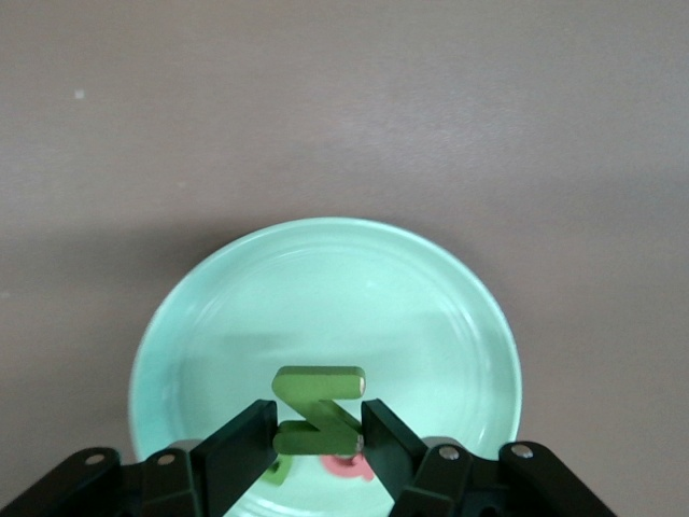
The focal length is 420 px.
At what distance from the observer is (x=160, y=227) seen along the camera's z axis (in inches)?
8.47

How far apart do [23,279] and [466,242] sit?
0.235 m

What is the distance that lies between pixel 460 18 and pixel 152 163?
6.72 inches

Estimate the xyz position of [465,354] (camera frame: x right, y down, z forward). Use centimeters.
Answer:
(6.5, 5.2, 22.7)

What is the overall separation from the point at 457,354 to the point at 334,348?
0.067 m

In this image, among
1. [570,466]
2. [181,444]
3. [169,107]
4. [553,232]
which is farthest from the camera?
[570,466]

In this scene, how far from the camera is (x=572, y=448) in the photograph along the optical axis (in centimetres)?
25.1

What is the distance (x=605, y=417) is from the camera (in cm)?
24.9

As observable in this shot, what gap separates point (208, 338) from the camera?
21.9 centimetres

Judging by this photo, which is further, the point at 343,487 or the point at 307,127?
the point at 343,487

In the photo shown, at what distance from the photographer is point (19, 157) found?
0.205m

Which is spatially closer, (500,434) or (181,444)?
(181,444)

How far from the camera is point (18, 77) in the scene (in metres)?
0.200

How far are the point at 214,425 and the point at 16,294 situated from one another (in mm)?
125

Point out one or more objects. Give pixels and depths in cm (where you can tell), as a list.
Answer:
- red letter (348, 466): 23.1 cm
- plate (323, 290): 22.0 cm
- green letter (277, 471)

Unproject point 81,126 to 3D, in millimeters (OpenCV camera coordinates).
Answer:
(-132, -66, 205)

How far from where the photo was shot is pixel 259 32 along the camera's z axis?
7.97 inches

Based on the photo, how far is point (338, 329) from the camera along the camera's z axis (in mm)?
224
